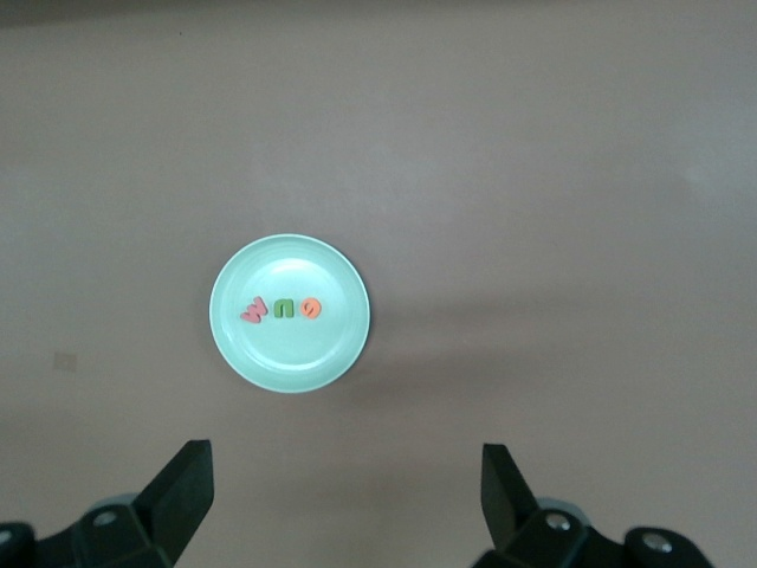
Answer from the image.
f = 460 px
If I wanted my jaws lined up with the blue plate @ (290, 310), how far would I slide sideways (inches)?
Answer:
4.0 inches to the left
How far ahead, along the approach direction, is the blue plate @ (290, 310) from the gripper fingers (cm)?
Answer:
42.2 centimetres
